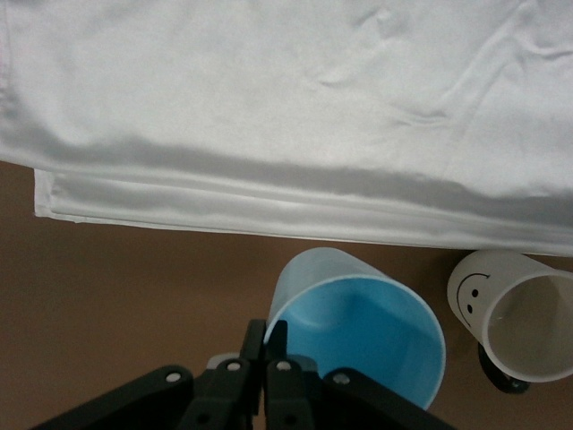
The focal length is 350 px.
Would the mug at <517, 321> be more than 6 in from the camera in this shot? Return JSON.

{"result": true}

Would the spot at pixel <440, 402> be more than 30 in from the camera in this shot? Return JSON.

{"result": false}

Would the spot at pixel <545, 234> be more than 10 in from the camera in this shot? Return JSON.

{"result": true}

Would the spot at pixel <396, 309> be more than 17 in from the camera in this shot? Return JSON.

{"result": false}

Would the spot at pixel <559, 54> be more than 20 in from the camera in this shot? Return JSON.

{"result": false}

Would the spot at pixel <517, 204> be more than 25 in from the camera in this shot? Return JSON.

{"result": false}

